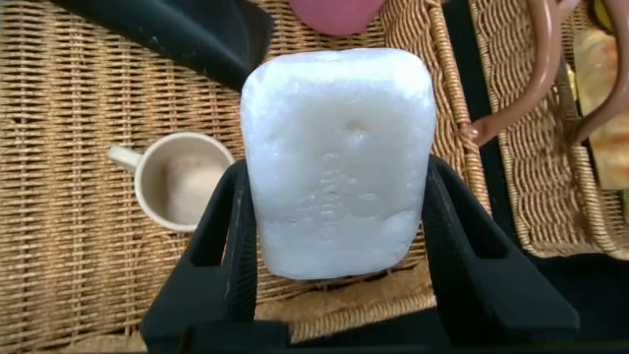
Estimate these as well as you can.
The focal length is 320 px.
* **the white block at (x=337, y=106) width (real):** 55 mm
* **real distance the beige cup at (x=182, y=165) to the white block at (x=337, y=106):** 143 mm
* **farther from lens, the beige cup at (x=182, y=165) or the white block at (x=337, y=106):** The beige cup
